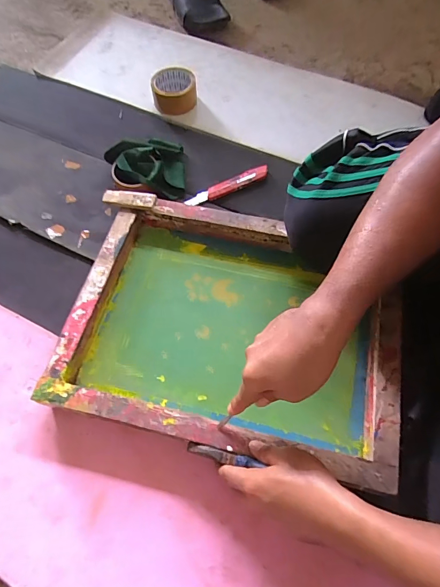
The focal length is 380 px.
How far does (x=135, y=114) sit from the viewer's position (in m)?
0.796

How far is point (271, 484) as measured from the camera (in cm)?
38.3

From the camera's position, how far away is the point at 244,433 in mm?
463

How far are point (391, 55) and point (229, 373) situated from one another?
856 millimetres

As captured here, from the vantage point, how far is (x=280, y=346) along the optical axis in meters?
0.377

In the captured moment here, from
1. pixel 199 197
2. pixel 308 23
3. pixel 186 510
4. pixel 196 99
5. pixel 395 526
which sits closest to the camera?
pixel 395 526

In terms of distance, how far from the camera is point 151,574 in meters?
0.430

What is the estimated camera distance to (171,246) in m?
0.639

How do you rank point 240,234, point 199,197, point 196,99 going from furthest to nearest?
1. point 196,99
2. point 199,197
3. point 240,234

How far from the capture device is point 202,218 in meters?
0.620

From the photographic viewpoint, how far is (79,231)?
2.163 ft

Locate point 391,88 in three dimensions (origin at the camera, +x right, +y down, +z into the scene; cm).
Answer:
(37.6, -45.1, 83.8)

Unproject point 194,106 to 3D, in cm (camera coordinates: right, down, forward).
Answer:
(-5.5, -38.8, 78.2)

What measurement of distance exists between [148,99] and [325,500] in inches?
31.93

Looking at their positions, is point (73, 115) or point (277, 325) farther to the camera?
point (73, 115)

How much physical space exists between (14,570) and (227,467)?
0.275 m

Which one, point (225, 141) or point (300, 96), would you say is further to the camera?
point (300, 96)

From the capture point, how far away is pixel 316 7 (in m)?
0.954

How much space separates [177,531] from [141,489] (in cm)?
6.7

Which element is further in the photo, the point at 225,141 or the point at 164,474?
the point at 225,141

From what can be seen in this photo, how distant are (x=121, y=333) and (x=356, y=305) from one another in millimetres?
345

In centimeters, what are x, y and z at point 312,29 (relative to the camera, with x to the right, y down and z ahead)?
(22.7, -65.2, 93.7)

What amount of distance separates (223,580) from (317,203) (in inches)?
18.40
